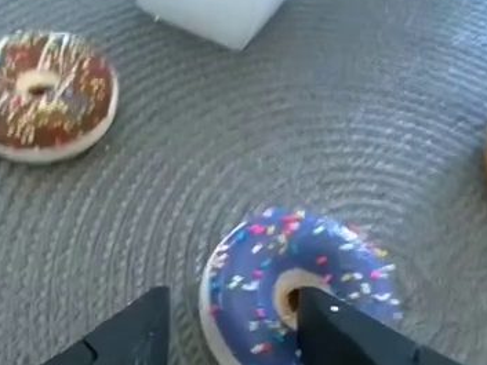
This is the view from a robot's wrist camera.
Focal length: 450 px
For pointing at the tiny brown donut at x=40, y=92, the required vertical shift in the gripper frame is up.
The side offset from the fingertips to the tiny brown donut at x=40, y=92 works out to 5.6cm left.
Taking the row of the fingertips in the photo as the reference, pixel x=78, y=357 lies below it.
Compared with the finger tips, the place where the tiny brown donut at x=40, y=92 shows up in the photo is higher.
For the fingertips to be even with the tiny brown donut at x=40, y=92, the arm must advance 4.9cm.
